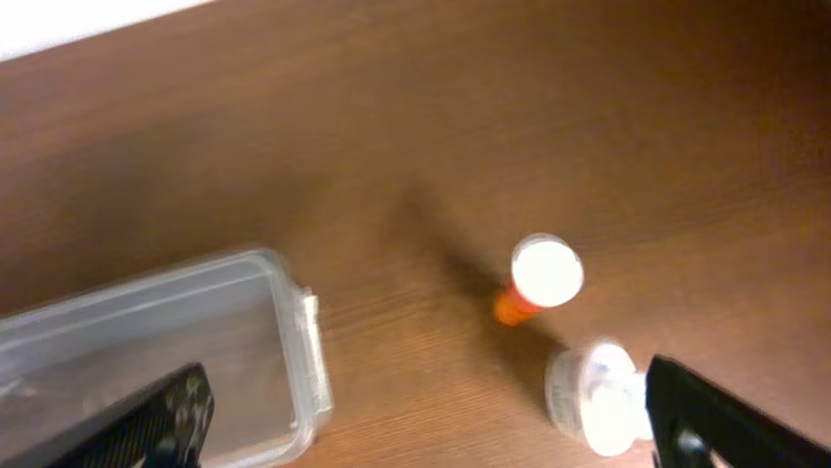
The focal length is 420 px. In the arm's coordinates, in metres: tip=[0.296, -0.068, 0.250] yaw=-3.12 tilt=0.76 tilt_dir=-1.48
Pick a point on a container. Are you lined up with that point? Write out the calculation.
Container: at (221, 313)
Where the gripper would land, going straight down: (433, 378)
Offset right in the image ~ -0.188 m
Offset up in the image ~ 0.053 m
Image right, in the arm's axes = (cos(yaw), sin(yaw)) = (cos(-3.12), sin(-3.12)) = (-1.000, -0.022)
Image up, in the arm's axes = (-sin(yaw), cos(yaw)) = (0.022, -1.000)
Move = offset right * image right + offset up * image up = -0.188 * (-1.000, -0.022) + 0.053 * (0.022, -1.000) = (0.189, -0.049) m
Target = tip + move = (0.296, -0.068) + (0.189, -0.049) = (0.485, -0.117) m
Distance to move = sqrt(0.189**2 + (-0.049)**2) = 0.195 m
Lined up (within 0.02 m)? 0.195 >= 0.02, so no
